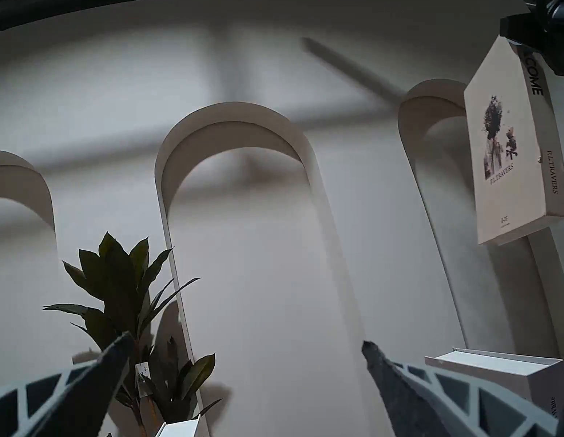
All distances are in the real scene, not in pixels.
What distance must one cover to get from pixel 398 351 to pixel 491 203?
1.33 metres

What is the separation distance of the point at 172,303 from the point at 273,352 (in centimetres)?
56.2

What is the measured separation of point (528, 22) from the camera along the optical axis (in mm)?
304

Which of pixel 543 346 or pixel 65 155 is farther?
pixel 543 346

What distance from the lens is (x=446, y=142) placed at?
2224 mm

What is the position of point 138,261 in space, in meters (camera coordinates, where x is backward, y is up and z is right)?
(-1.248, -0.150, -0.527)

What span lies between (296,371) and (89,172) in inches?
54.54

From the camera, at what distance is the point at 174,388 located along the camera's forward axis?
4.370 feet

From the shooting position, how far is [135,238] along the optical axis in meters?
1.53

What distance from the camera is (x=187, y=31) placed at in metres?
1.93

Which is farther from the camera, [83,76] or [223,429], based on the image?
[83,76]

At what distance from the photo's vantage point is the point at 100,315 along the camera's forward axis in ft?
3.81

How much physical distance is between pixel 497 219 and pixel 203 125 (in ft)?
5.69

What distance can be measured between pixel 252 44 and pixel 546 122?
1878 millimetres

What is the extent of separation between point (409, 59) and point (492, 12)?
995 mm

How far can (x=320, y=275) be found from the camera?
1.82m

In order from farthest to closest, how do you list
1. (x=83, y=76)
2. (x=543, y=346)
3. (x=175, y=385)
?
(x=543, y=346), (x=83, y=76), (x=175, y=385)

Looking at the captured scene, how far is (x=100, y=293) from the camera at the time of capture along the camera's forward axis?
1.16 meters

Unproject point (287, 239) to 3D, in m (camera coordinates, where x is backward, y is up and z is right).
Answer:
(-1.856, -0.100, 0.031)

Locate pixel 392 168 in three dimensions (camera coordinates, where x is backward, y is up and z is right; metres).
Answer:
(-1.865, 0.264, 0.568)

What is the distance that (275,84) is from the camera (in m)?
1.91

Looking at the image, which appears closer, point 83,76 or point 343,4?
point 83,76

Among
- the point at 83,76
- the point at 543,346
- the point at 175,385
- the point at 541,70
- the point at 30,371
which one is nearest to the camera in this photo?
the point at 541,70
